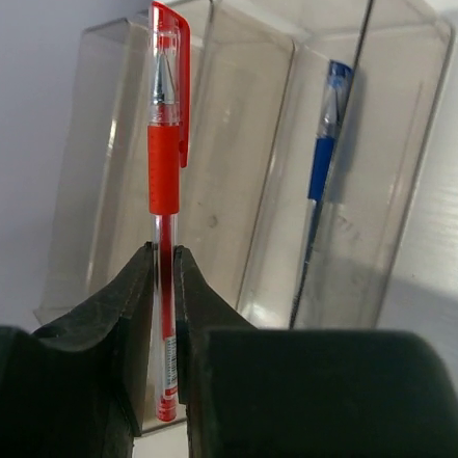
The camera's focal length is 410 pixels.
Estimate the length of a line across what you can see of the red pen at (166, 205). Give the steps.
True size ≈ 14.4 cm
Endpoints: (163, 420), (170, 9)
Size in the image = √((170 - 163)² + (420 - 9)²) = 411 px
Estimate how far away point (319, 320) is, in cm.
19.1
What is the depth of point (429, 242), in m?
0.16
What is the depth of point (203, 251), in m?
0.27
